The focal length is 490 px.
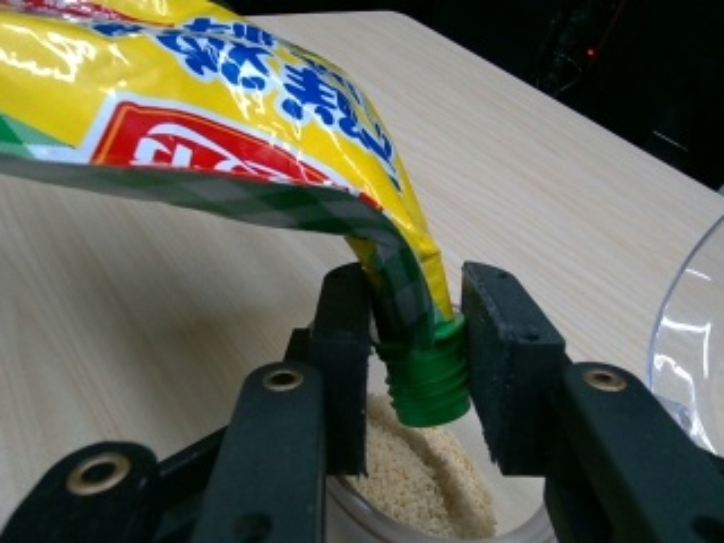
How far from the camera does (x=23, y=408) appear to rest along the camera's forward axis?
0.631 feet

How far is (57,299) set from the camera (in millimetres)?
231

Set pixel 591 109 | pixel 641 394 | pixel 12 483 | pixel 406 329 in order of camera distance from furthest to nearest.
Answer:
pixel 591 109, pixel 12 483, pixel 406 329, pixel 641 394

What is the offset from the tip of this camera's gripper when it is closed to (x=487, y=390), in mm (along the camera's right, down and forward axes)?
(11, 14, -26)

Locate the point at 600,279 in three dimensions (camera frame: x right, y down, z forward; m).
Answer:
(0.158, 0.005, 0.321)

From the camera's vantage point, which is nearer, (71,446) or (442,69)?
(71,446)

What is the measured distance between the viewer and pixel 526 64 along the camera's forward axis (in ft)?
5.501

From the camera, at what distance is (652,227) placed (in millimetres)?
384

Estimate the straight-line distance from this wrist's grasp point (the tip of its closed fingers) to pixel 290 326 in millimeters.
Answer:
142

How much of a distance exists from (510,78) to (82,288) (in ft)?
1.650

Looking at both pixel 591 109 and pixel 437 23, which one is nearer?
pixel 437 23

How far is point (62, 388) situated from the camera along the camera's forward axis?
201mm

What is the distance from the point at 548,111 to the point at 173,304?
1.432ft

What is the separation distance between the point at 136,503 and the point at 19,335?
202 mm

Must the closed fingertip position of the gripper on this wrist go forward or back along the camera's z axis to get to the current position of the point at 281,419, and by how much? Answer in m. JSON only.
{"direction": "back", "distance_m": 0.048}

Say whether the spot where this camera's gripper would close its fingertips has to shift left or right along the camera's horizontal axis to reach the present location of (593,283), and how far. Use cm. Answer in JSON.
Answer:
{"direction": "right", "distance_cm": 14.0}

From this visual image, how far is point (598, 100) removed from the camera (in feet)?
5.864

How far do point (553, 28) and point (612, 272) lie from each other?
5.324ft

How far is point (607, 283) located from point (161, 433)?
277 mm

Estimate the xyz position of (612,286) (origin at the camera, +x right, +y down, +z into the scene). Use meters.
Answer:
(0.165, 0.010, 0.319)

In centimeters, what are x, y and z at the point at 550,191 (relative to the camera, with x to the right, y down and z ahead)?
(15.3, -6.5, 39.3)

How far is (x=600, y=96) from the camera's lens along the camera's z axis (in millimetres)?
1774

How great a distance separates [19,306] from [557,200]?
1.170ft

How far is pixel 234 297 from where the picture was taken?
9.89 inches

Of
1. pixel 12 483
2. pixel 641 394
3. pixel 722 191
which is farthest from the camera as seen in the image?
pixel 722 191

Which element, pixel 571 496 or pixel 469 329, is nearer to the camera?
pixel 571 496

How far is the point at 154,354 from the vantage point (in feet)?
0.721
